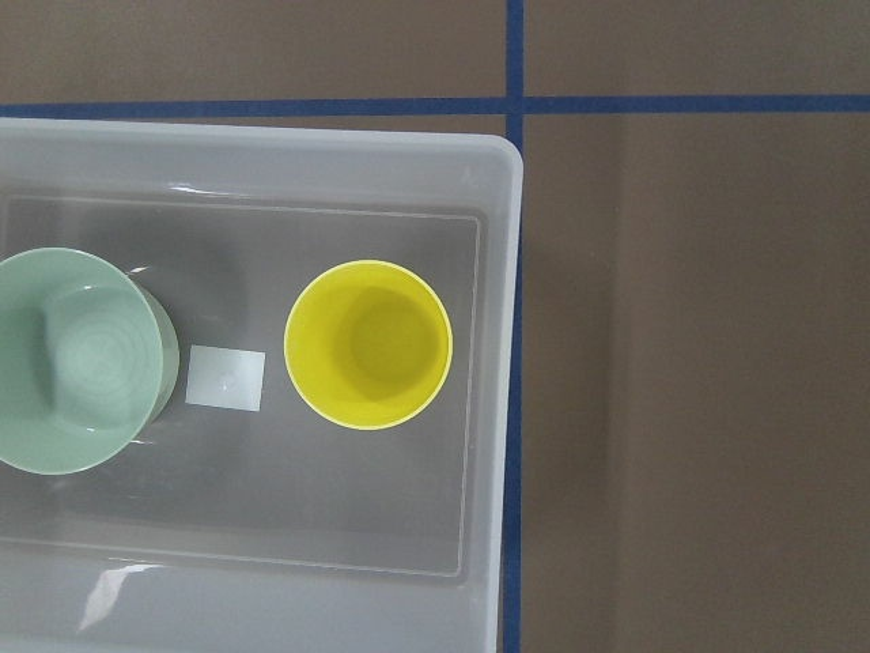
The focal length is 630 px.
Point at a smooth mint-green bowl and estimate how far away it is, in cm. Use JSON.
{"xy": [89, 343], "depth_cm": 37.6}
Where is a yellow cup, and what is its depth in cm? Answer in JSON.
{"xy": [367, 336], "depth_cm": 36.5}
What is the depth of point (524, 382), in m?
0.363
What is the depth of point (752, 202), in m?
0.359
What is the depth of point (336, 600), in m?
0.350
